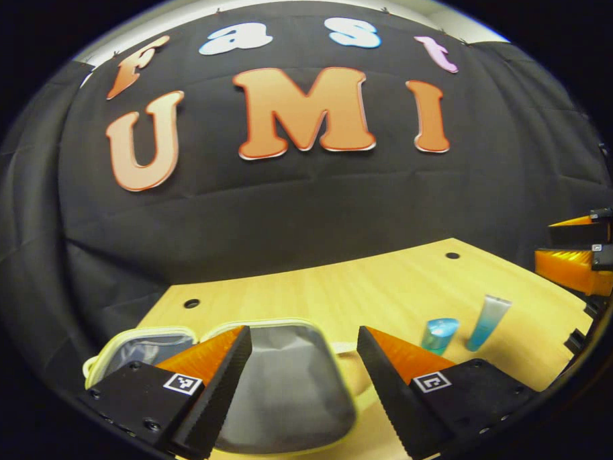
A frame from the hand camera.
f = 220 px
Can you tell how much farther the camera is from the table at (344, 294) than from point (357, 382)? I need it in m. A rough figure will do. 0.28 metres
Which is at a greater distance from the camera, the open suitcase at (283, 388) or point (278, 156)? point (278, 156)
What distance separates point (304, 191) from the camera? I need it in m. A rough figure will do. 0.62 metres
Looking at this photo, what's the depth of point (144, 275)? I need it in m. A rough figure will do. 0.62 metres
